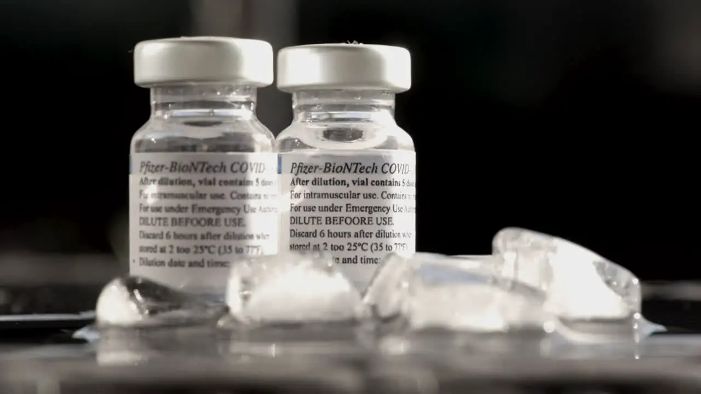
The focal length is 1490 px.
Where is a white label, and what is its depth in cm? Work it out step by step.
Position in the image: (200, 216)
Endpoints: (129, 245), (276, 182)
Span in the image = sqrt((276 - 129)^2 + (245 - 182)^2) = 160 px
Actual span: about 2.5 cm
Depth = focal length * actual span / span in the image = 1490 * 2.5 / 160 = 23.3 cm
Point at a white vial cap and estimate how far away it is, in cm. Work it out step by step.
Position in the image: (202, 61)
Endpoints: (134, 61), (271, 61)
Span in the image = 271 - 134 = 137 px
Actual span: about 2.1 cm
Depth = focal length * actual span / span in the image = 1490 * 2.1 / 137 = 22.8 cm
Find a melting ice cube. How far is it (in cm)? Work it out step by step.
Position in the image: (452, 295)
Endpoints: (371, 282), (546, 314)
Span in the image = sqrt((546 - 371)^2 + (314 - 282)^2) = 178 px
Actual span: about 2.5 cm
Depth = focal length * actual span / span in the image = 1490 * 2.5 / 178 = 20.9 cm
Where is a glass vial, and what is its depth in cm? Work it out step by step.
Position in the image: (202, 161)
Endpoints: (194, 291), (209, 37)
Span in the image = sqrt((209 - 194)^2 + (291 - 37)^2) = 254 px
Actual span: about 3.9 cm
Depth = focal length * actual span / span in the image = 1490 * 3.9 / 254 = 22.9 cm
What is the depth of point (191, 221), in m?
0.228
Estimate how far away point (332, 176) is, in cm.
23.7
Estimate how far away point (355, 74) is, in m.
0.236
